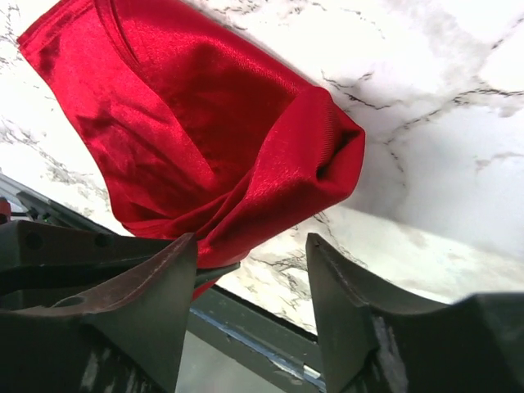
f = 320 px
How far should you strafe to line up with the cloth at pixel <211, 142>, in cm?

The left/right gap between the gripper fingers and the cloth at pixel <211, 142> measures 2.4 centimetres left.

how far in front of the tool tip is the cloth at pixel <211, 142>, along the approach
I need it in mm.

The gripper's remaining advance to be level with the cloth at pixel <211, 142> is 62 millimetres.

